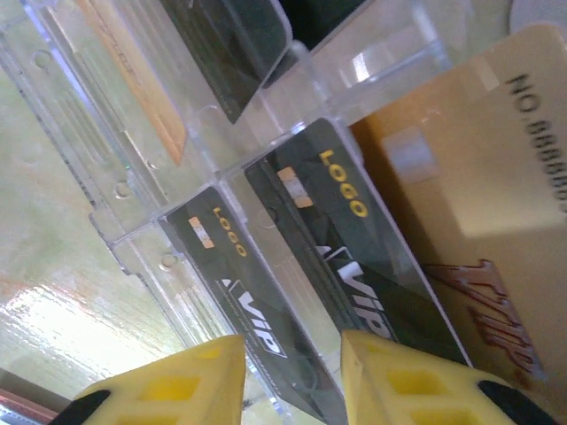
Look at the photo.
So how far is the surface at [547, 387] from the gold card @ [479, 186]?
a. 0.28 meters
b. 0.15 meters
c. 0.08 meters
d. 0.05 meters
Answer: d
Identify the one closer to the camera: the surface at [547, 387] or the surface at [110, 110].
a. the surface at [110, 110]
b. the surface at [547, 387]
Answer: b
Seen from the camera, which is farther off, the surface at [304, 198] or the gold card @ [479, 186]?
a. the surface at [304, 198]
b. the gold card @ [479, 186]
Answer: a
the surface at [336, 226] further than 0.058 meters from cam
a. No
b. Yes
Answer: b
